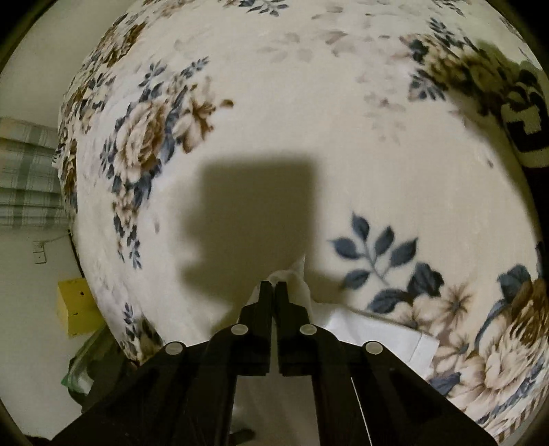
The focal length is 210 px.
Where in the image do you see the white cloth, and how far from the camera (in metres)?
[377, 335], 0.142 metres

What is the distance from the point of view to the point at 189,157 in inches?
7.22

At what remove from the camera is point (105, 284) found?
26.2 centimetres

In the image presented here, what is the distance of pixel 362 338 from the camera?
0.477 ft

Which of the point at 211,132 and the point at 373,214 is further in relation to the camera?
the point at 211,132

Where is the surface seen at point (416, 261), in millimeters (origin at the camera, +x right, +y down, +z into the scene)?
(109, 20, 132)

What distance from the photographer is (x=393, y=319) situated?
138mm

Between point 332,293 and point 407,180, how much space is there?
0.342 ft

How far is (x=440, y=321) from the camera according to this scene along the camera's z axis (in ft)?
0.406

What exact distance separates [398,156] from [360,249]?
7.9 cm

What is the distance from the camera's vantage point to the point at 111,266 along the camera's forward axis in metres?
0.242

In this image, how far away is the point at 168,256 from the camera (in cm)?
19.6

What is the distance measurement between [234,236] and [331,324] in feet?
0.349

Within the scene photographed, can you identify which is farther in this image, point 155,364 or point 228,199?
point 228,199

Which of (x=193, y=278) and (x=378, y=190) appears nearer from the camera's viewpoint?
(x=378, y=190)

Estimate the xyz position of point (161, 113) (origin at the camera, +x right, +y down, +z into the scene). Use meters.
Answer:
(-0.133, -0.145, 0.196)

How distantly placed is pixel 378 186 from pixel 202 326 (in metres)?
0.202

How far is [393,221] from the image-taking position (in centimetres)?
13.7

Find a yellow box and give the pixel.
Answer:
(76,309)
